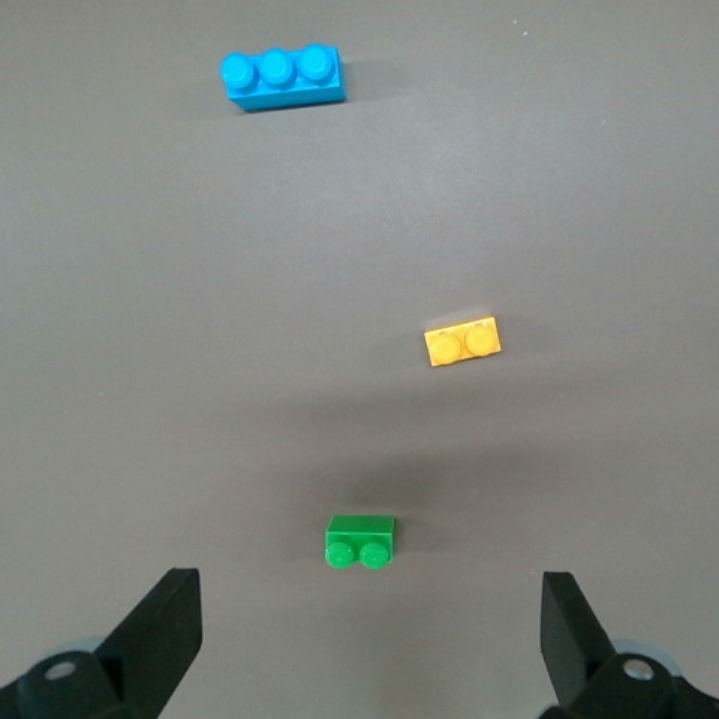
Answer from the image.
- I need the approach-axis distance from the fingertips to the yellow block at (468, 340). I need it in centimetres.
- Roughly 33.7 centimetres.
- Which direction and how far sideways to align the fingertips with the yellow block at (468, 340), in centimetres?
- It comes to 5.9 centimetres to the right.
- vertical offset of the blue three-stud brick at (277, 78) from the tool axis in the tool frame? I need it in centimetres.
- It's 26.4 centimetres up in the gripper's frame.
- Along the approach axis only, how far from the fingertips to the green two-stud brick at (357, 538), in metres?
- Still 0.364 metres.
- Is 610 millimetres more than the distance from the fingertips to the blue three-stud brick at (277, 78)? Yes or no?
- yes
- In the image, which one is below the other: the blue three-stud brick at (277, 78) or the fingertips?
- In the image, the fingertips are below the blue three-stud brick at (277, 78).
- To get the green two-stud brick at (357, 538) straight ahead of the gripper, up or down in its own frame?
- The gripper should go down.
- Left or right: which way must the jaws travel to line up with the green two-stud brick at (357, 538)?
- For the green two-stud brick at (357, 538), it's left.
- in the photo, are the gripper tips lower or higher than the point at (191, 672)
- The gripper tips are higher in the photo.
